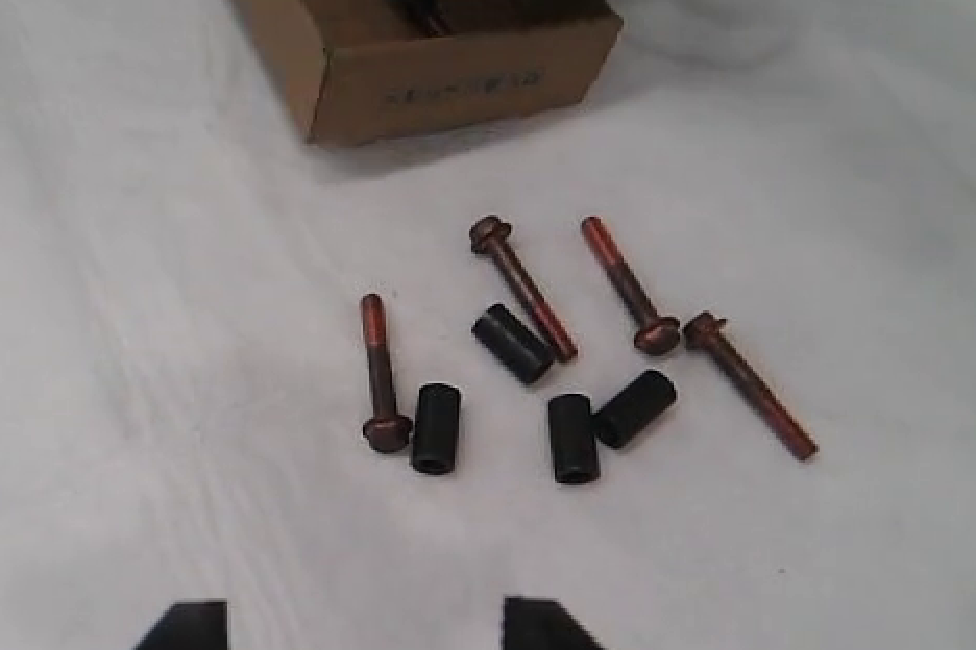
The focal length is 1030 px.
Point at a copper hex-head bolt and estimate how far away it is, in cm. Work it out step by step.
Location: (708, 338)
Endpoints: (694, 319), (816, 447)
Size in the image = √((816 − 694)² + (447 − 319)²) = 177 px
Physical size ≈ 7.1 cm
Depth = focal length × physical size ÷ size in the image = 1030 × 7.1 ÷ 177 = 41.3 cm
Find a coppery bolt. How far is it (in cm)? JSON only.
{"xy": [386, 432], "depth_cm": 39.5}
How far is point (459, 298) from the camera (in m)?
0.444
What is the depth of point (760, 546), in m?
0.403
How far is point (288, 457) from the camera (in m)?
0.402
